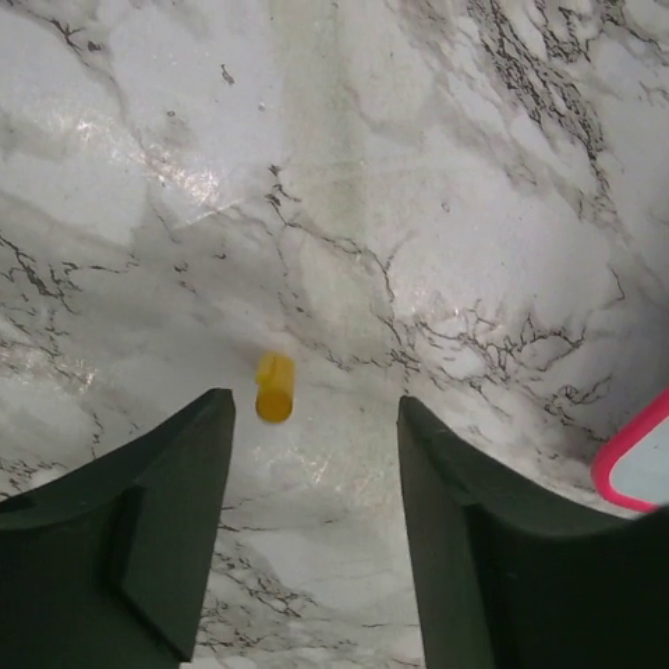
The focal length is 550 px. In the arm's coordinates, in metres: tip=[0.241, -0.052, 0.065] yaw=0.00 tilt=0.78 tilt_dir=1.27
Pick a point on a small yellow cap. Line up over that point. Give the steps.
Small yellow cap: at (275, 386)
Spot straight below the gripper: (285, 385)
Offset right in the picture ≈ -0.004 m
Offset up in the picture ≈ 0.000 m
Picture right, in the arm's axes = (cos(yaw), sin(yaw)) = (cos(0.00), sin(0.00)) = (1.000, 0.000)
Picture up, in the arm's axes = (-sin(yaw), cos(yaw)) = (0.000, 1.000)
Move = offset right × picture right + offset up × picture up = -0.004 × (1.000, 0.000) + 0.000 × (0.000, 1.000) = (-0.004, 0.000) m
Target = tip + move = (0.241, -0.052) + (-0.004, 0.000) = (0.237, -0.052) m
Distance to move = √((-0.004)² + 0.000²) = 0.004 m
Lined up before the move (within 0.02 m)? 0.004 < 0.02, so yes
